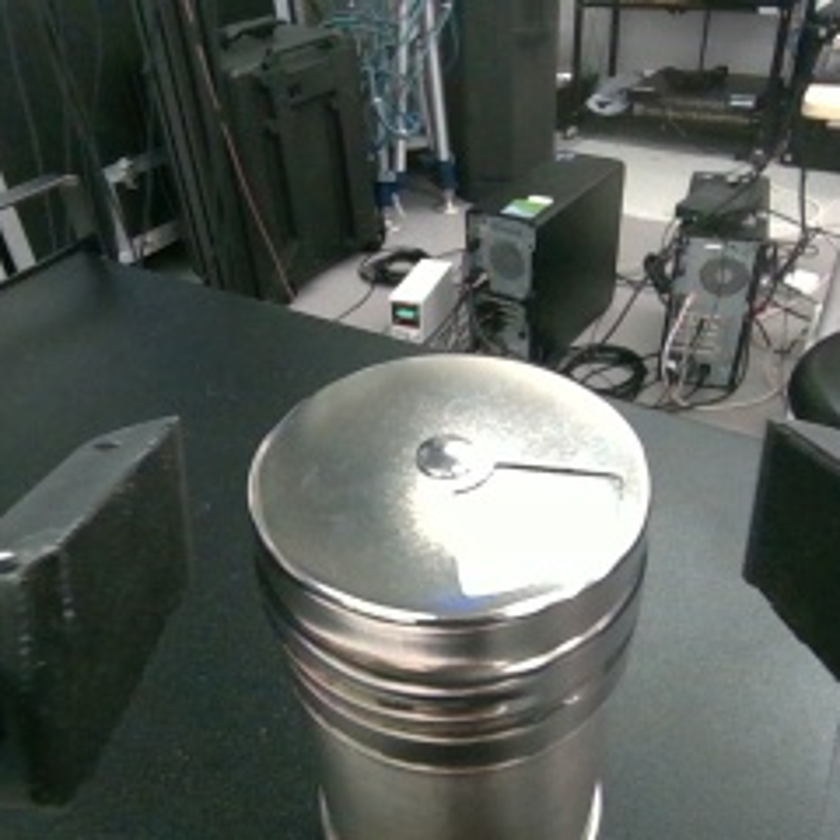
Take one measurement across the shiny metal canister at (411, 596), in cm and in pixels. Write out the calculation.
Actual size ≈ 3.3 cm
Edges: (264, 596), (638, 596)
Apparent size = 638 − 264 = 374 px
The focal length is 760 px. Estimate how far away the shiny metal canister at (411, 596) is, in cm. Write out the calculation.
Distance from the camera = focal length × actual size ÷ apparent size = 760 × 3.3 ÷ 374 = 6.7 cm
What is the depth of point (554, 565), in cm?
6.6
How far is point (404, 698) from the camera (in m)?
0.07
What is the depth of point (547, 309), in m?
1.59
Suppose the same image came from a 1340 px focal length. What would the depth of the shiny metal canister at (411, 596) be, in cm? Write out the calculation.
Distance from the camera = focal length × actual size ÷ apparent size = 1340 × 3.3 ÷ 374 = 11.8 cm
